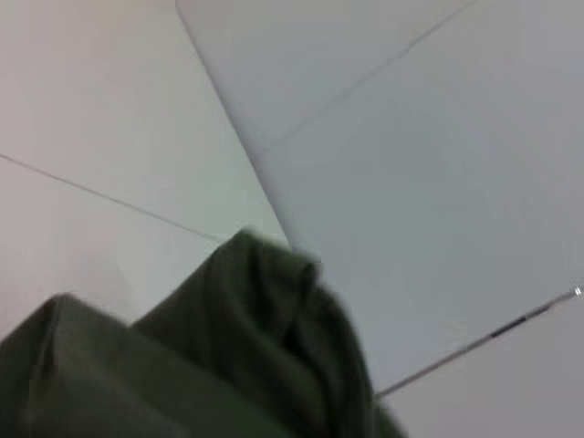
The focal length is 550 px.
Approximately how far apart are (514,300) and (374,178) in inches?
8.65

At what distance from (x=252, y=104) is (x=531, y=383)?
0.513m

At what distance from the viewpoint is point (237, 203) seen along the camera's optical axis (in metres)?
0.645

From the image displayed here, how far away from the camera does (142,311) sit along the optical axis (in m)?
0.363

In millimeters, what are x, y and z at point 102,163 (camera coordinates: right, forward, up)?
(-141, 429, 45)

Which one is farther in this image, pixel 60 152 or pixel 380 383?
pixel 380 383

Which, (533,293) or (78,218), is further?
(533,293)

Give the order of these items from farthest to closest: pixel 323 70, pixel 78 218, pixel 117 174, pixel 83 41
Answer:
pixel 323 70 → pixel 83 41 → pixel 117 174 → pixel 78 218

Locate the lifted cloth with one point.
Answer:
[255,356]

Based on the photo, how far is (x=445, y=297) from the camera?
2.111 feet

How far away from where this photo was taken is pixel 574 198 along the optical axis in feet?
1.991

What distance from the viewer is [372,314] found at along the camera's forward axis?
676 mm

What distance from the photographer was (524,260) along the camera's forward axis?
61.6 centimetres

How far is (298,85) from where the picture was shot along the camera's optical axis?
0.787 metres

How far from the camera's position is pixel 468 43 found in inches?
27.25

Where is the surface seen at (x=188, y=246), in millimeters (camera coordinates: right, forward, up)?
(-83, 474, -21)

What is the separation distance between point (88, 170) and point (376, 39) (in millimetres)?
480

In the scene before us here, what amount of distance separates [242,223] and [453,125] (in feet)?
0.935
